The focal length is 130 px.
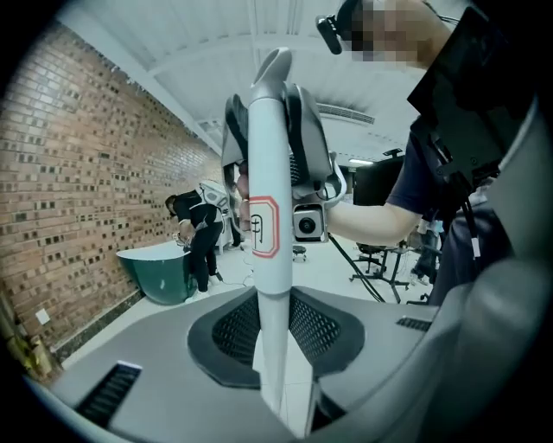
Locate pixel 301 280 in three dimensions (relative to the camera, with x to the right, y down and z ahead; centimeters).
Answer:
(42.8, 92.2, 169.7)

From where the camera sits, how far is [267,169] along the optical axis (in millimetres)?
75

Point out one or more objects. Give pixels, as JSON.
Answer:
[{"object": "white handle", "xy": [263, 164]}]

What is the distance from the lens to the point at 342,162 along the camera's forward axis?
4.078m

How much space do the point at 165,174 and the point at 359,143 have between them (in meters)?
4.149

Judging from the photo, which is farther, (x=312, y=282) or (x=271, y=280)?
(x=312, y=282)

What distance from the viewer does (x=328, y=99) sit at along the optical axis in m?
1.583

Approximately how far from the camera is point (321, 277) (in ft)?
5.770

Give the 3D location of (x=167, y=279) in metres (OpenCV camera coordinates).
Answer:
(-0.903, 0.557, 0.895)

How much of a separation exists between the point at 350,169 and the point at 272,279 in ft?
17.460

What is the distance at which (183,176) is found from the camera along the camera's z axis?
1.867m

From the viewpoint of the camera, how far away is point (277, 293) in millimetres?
84

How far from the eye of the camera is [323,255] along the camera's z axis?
2622 mm

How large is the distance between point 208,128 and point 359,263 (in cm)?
386.3

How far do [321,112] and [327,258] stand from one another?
2690 mm

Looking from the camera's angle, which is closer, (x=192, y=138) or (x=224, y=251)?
(x=192, y=138)

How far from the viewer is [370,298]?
1.172 meters

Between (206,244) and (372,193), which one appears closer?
(206,244)
